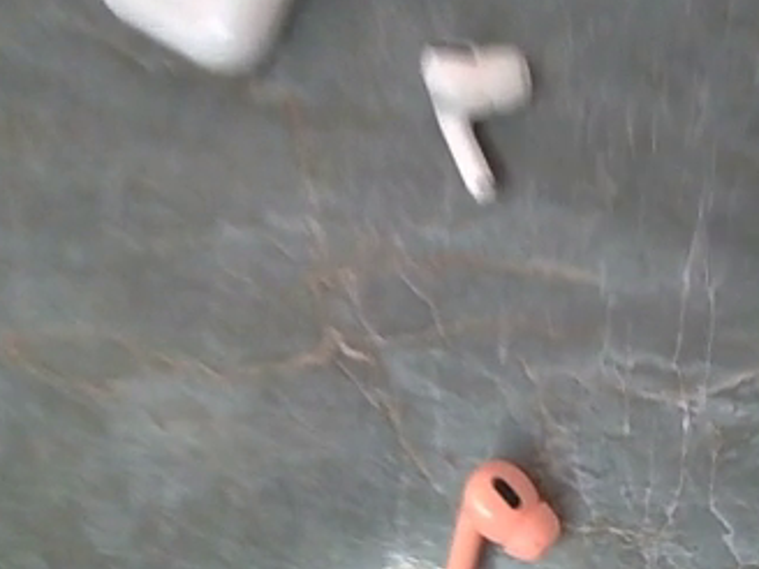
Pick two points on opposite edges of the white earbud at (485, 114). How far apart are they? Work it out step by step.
Real size ≈ 1.9 cm
Edge pixels: (443, 129), (526, 100)
Size in the image = √((526 − 443)² + (129 − 100)²) = 88 px
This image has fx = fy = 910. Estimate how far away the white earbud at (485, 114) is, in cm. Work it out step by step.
Depth = focal length × real size / size in the image = 910 × 1.9 / 88 = 19.6 cm
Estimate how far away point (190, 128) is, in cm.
24.3
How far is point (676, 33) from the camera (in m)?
0.179
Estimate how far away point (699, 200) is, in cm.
17.7
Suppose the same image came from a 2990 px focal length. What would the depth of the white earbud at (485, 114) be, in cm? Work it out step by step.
Depth = focal length × real size / size in the image = 2990 × 1.9 / 88 = 64.6 cm
